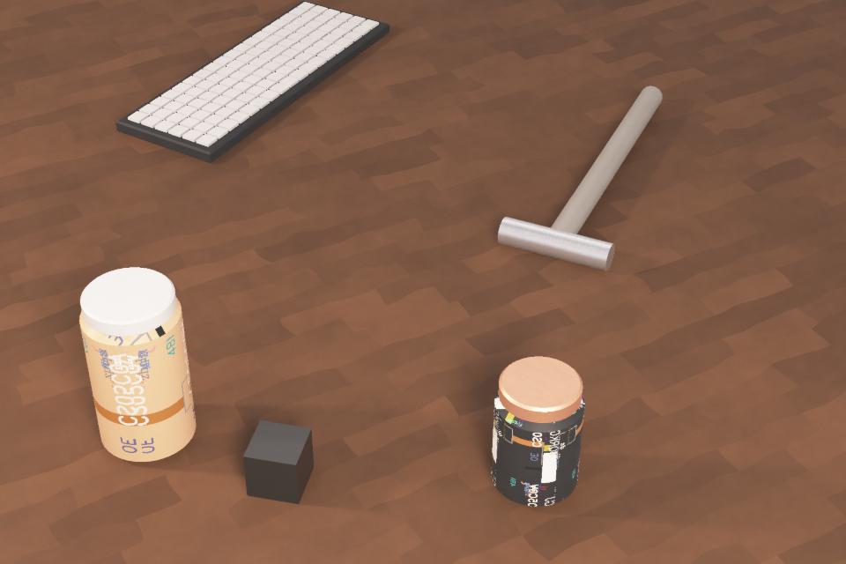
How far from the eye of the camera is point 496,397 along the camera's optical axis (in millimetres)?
1058

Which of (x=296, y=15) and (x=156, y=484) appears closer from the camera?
(x=156, y=484)

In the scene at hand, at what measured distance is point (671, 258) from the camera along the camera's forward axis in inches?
53.12

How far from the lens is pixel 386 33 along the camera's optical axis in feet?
5.654

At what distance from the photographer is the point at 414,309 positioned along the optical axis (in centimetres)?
128.4

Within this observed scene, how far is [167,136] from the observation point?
1.504m

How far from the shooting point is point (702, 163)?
1489mm

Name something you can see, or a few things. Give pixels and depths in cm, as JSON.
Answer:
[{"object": "hammer", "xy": [585, 198], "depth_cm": 138.9}, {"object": "jar", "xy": [137, 364], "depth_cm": 105.5}]

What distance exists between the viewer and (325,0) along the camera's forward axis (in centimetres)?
180.5

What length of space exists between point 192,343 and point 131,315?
207 millimetres

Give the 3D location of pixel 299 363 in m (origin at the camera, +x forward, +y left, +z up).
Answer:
(1.222, 0.108, -0.071)

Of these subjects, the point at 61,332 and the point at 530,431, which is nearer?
the point at 530,431

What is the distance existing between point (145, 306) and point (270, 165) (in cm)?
45.9

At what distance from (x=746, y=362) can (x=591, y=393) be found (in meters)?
0.146

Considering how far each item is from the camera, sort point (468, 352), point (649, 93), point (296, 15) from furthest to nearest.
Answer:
point (296, 15), point (649, 93), point (468, 352)

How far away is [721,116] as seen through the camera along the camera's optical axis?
1.568 metres

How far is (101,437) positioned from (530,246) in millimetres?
453

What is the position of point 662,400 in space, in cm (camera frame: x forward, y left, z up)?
(118.4, -20.3, -10.1)
